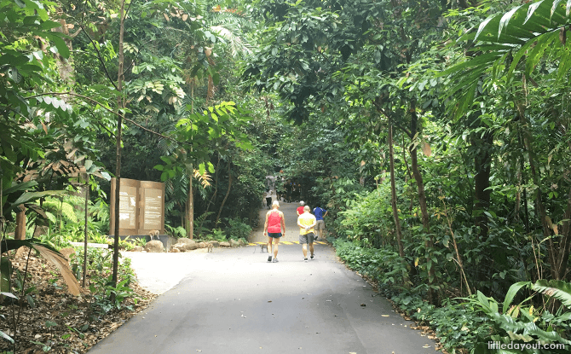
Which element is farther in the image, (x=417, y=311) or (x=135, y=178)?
(x=135, y=178)

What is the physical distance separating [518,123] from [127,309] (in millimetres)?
6021

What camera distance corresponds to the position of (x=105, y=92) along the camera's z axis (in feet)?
17.9

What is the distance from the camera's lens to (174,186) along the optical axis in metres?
20.6

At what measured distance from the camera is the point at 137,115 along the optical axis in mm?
18547

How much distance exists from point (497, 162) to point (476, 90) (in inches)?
38.8

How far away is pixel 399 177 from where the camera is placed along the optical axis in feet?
36.0

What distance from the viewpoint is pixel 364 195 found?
16.6 metres

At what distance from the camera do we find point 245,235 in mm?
25094

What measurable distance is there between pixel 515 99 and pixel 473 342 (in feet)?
8.61

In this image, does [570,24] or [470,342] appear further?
[470,342]

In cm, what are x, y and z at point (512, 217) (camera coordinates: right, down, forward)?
(327, 58, 624)

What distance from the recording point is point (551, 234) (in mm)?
4898

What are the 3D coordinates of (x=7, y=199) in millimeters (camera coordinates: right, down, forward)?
(-3563, 284, 5547)

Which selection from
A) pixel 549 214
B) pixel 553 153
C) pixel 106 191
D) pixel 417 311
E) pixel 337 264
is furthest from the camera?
pixel 106 191

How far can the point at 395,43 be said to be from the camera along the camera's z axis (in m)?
8.07

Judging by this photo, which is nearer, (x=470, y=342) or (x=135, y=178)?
(x=470, y=342)

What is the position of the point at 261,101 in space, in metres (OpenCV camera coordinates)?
(-1.32, -4.07, 23.48)

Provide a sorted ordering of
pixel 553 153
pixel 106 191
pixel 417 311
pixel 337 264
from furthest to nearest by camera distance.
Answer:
pixel 106 191
pixel 337 264
pixel 417 311
pixel 553 153

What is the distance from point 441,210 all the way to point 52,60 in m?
6.10

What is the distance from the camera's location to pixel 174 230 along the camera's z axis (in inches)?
823

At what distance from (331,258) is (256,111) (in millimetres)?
10943

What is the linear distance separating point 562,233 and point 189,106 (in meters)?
15.4
